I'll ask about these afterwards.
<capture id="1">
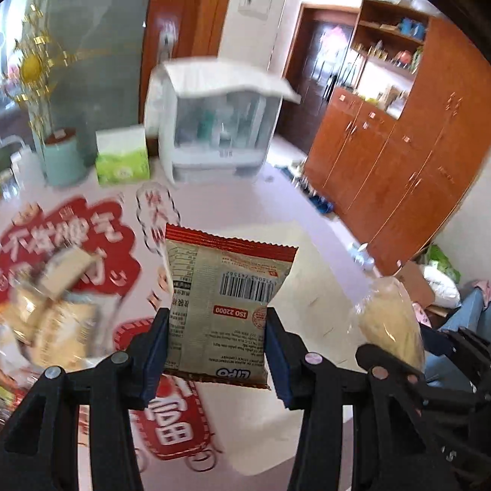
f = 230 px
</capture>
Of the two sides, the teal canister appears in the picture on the left.
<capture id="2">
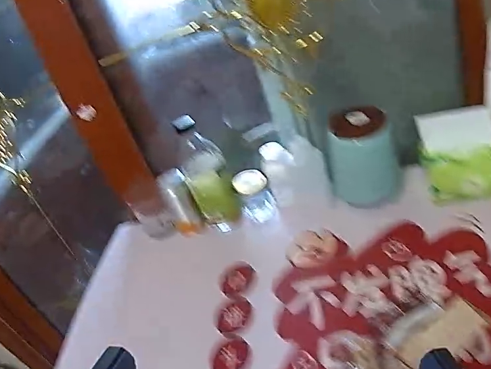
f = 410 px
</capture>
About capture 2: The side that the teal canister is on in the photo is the right.
